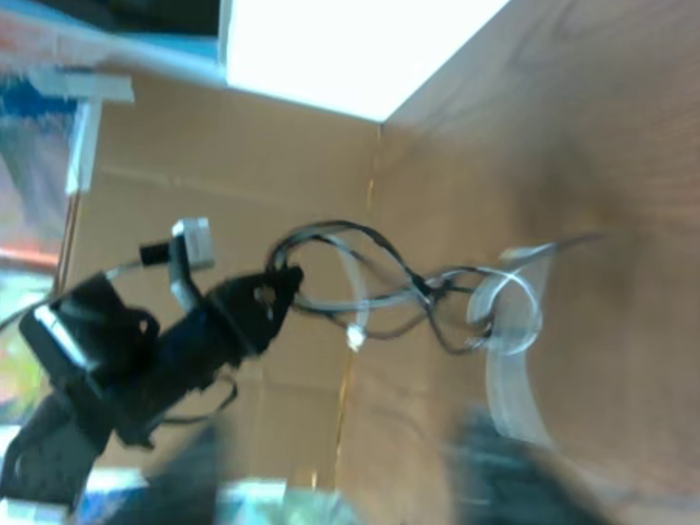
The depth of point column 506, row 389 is 54 cm.
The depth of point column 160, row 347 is 39 cm.
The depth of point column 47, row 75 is 94 cm.
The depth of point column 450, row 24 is 75 cm.
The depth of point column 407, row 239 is 88 cm.
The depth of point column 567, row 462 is 44 cm.
